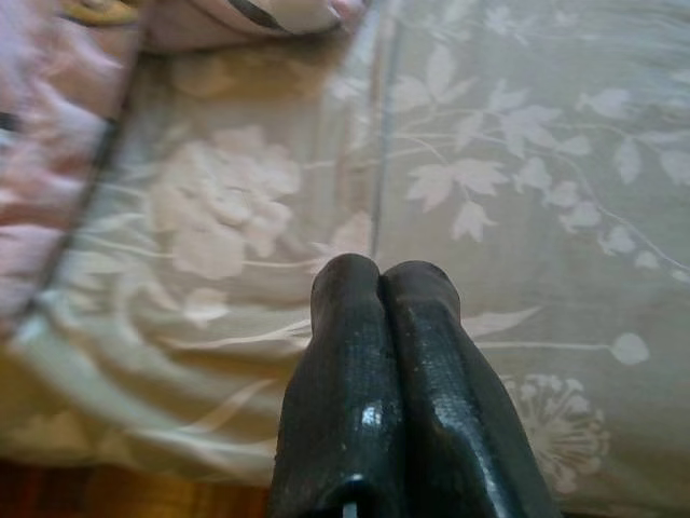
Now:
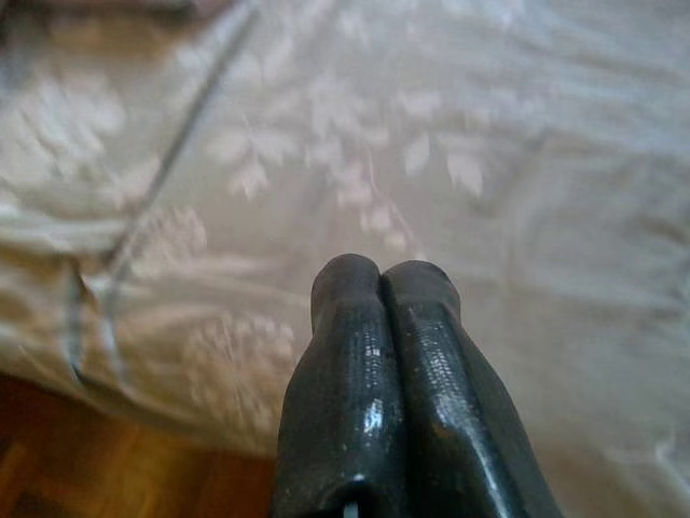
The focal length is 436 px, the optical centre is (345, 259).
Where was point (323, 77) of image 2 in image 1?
[496, 88]
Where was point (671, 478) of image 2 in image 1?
out of view
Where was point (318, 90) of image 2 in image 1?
[497, 104]
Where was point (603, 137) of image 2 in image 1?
out of view
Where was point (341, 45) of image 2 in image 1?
[499, 49]
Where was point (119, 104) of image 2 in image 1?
[288, 158]
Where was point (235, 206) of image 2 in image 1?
[467, 256]
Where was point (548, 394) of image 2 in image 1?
out of view
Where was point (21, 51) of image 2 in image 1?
[150, 114]
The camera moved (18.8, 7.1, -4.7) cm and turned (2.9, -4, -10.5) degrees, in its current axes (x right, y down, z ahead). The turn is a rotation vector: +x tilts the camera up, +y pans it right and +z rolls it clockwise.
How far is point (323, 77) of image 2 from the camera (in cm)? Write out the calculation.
In image 1: (496, 88)
Lens distortion: small
Corrected for the turn = (496, 88) rotated by (-2.9, 4, 10.5) degrees = (555, 142)
Disparity in x = 555 − 323 = 232 px
Pixels from centre = 555 − 345 = 210 px
Depth = (focal length × move right − pixels from centre × move ahead) / disparity = (436 × 18.8 − 210 × (-4.7)) / 232 = (8196.8 − (-987)) / 232 = 9183.8 / 232 = 39.6 cm
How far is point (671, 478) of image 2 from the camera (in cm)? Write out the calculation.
In image 1: out of view, so can't triangulate
Estimated depth ≈ 27.3 cm
